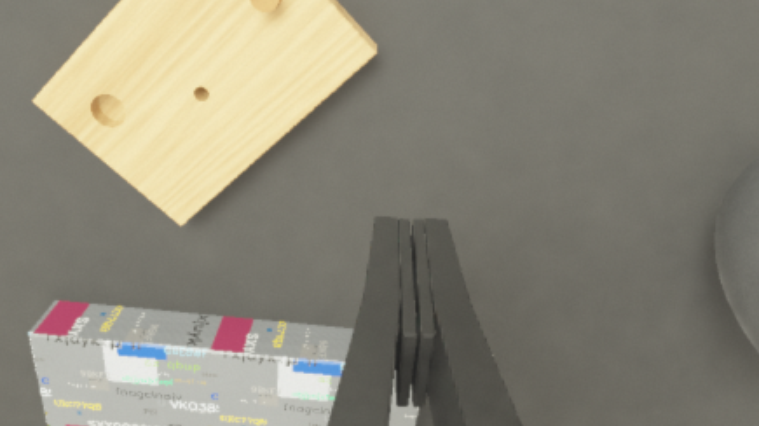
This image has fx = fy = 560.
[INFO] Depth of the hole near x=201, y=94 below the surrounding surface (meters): 0.01 m
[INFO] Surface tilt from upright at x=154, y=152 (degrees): 90 degrees
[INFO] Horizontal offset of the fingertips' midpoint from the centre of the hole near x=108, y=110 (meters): 0.10 m
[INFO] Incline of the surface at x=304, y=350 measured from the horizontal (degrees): 89 degrees
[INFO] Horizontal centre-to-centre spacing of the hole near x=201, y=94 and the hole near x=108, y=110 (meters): 0.03 m
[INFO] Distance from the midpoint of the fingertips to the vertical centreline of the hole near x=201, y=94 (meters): 0.07 m
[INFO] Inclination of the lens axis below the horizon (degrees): 60 degrees
